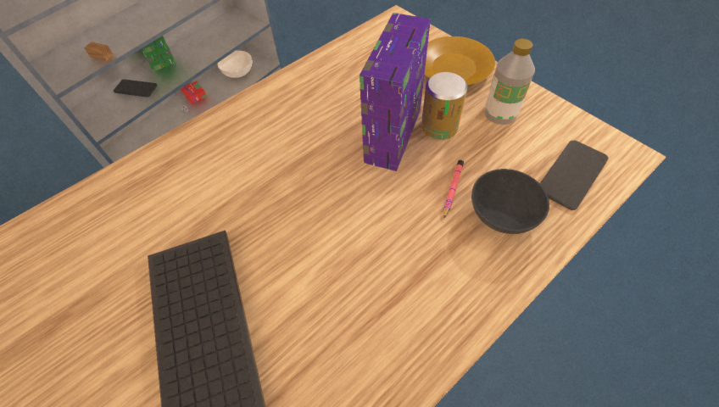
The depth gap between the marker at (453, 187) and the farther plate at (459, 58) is 0.209m.
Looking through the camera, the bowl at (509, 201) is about 0.713m away.
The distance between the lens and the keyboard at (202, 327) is 0.598m.
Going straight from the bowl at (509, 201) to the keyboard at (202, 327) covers 0.540m.
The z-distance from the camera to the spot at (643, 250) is 1.566m.
